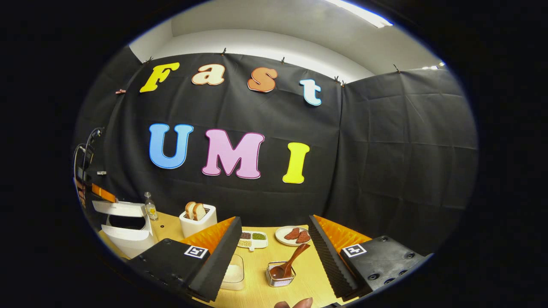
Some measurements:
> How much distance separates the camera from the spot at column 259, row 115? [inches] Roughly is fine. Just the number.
33
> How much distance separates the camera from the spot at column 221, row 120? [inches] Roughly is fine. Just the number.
30
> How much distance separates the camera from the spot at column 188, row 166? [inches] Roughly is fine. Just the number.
28
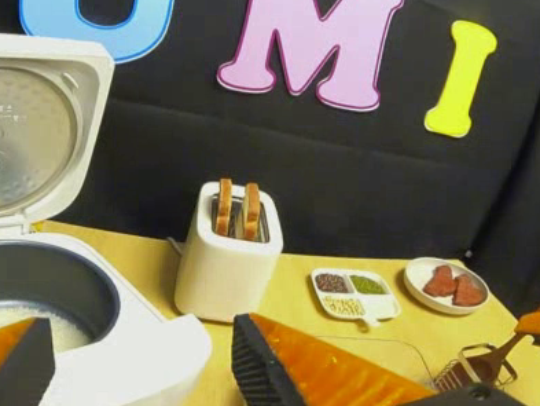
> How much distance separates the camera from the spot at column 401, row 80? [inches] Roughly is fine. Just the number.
34
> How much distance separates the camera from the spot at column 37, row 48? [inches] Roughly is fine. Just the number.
13
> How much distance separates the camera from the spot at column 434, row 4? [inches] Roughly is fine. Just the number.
32
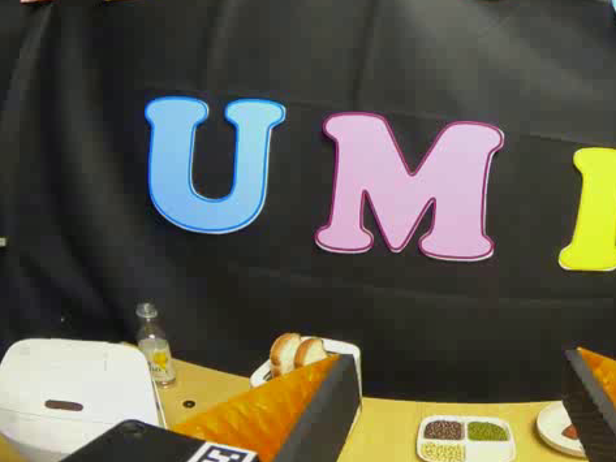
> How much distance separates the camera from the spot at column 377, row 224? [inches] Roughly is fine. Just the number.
32
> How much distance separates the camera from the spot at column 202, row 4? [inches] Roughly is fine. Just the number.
32
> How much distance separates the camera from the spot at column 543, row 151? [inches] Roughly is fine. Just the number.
29
